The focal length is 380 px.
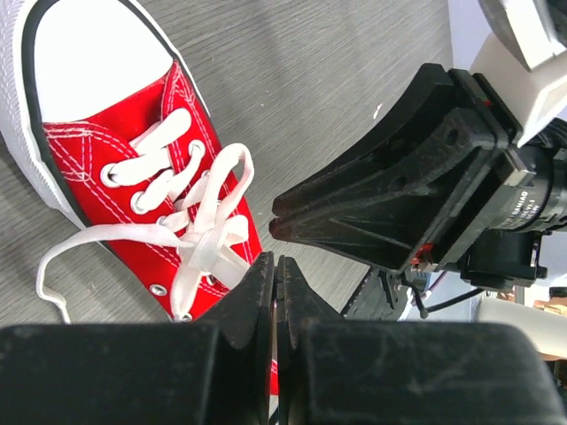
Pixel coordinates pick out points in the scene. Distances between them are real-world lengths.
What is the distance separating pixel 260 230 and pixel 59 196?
6.14 inches

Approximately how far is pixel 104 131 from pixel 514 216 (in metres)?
0.200

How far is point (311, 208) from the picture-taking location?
21.0 cm

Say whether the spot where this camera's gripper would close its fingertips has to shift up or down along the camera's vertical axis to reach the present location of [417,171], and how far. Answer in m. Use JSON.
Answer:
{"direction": "up", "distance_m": 0.037}

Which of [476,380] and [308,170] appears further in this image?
[308,170]

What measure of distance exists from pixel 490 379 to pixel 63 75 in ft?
0.509

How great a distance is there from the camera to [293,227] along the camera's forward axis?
8.47 inches

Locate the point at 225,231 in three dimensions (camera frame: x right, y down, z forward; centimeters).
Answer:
(-2.7, 0.9, 17.6)

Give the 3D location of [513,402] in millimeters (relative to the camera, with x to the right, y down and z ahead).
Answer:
(18, 15, 30)

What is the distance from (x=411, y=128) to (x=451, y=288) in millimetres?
409

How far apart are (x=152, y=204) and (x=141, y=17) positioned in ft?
0.259

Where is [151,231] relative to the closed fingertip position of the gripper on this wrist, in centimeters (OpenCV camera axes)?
(-5.0, -1.1, 0.7)

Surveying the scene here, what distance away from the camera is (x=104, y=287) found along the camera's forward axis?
198 mm

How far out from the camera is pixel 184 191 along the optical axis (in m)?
0.184

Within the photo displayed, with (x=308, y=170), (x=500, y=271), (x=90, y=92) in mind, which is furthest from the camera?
(x=500, y=271)

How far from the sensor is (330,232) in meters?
0.218

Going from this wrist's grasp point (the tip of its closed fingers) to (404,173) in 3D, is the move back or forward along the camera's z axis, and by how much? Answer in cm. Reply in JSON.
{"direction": "forward", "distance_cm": 3.0}

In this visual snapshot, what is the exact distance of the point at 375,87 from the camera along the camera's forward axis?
0.411m

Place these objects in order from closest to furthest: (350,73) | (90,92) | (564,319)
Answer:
(90,92) → (350,73) → (564,319)

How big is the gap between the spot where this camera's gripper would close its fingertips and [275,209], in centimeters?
8.9

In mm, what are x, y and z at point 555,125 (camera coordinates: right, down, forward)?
(144, -46, 203)

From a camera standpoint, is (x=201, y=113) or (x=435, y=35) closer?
(x=201, y=113)

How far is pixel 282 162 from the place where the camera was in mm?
301

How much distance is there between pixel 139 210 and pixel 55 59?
0.063 m

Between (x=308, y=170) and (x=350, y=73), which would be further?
(x=350, y=73)

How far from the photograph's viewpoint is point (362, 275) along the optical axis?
425 millimetres

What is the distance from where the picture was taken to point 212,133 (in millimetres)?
200
